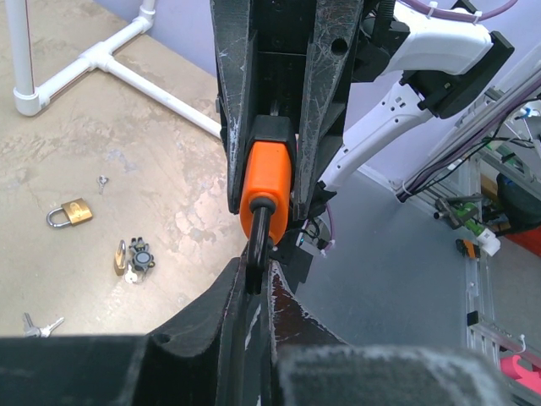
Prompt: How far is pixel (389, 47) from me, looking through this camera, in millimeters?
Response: 316 millimeters

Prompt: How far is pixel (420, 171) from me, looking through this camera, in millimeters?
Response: 874 millimeters

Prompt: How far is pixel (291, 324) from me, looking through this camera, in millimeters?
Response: 82 millimeters

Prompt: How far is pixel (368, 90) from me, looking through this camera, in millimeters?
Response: 804 millimeters

